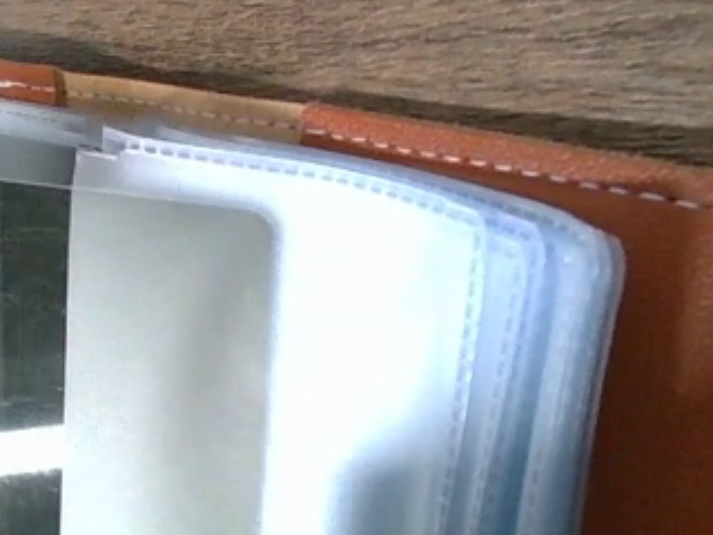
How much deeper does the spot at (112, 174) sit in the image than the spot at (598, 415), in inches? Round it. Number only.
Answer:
1
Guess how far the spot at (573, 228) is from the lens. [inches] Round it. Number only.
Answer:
3
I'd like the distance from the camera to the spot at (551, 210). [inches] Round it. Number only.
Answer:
3
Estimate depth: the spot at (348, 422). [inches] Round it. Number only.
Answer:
4
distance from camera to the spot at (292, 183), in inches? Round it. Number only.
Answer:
4
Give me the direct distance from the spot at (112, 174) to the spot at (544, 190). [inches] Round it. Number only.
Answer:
2
